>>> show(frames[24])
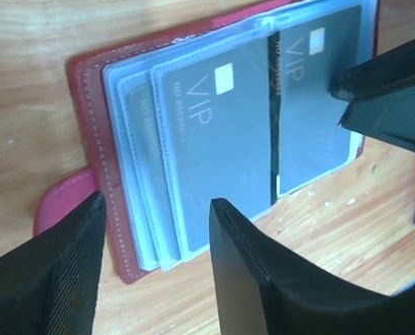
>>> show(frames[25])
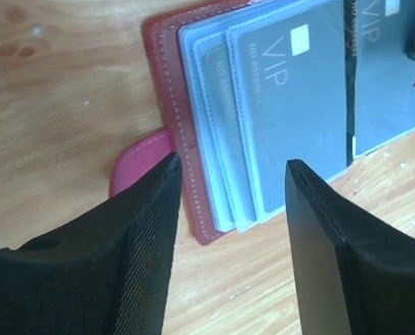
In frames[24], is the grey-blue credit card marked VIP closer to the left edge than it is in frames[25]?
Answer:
yes
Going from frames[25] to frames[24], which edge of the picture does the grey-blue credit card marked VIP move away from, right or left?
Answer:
right
